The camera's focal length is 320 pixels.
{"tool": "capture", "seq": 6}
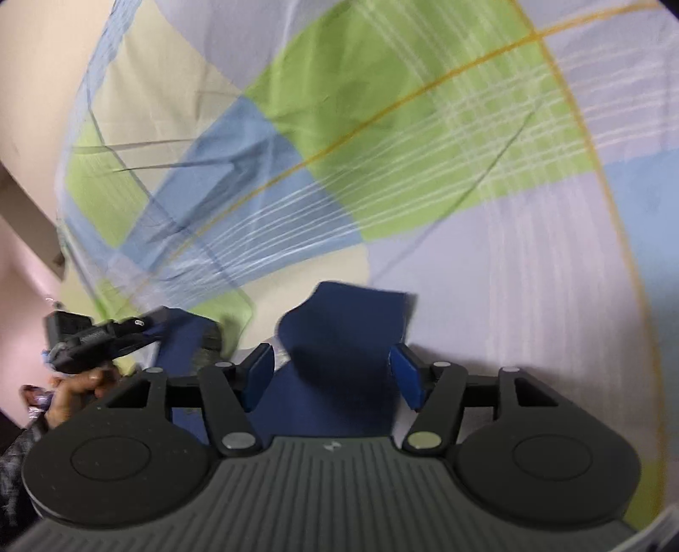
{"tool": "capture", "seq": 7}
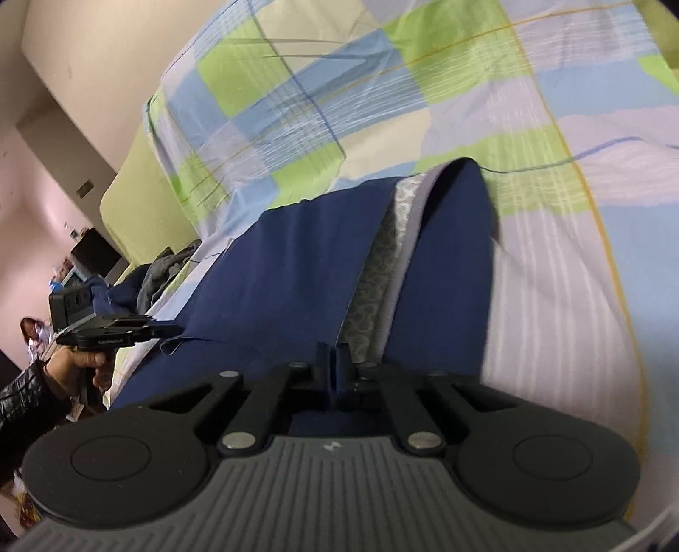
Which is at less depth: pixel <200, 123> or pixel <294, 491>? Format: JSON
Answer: {"value": "pixel <294, 491>"}
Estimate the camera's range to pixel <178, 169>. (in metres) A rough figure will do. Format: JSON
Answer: {"value_m": 0.69}
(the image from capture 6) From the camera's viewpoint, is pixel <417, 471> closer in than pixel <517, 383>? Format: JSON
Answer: {"value": true}
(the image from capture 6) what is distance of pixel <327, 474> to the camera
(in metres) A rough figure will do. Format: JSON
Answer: {"value_m": 0.05}
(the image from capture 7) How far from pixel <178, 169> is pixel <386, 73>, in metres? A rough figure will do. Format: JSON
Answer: {"value_m": 0.57}
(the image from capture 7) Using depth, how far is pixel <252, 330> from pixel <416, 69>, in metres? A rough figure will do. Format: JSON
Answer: {"value_m": 0.37}
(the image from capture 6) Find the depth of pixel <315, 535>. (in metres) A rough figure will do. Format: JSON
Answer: {"value_m": 0.04}
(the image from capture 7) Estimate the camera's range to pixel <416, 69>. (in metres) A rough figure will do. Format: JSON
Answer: {"value_m": 0.34}
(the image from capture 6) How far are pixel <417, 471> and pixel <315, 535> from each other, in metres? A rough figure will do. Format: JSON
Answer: {"value_m": 0.02}
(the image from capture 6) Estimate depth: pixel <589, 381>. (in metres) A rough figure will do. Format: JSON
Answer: {"value_m": 0.07}
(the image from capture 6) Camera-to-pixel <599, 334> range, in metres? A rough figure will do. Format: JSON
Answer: {"value_m": 0.07}
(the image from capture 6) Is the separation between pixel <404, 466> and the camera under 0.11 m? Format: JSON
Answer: {"value": true}
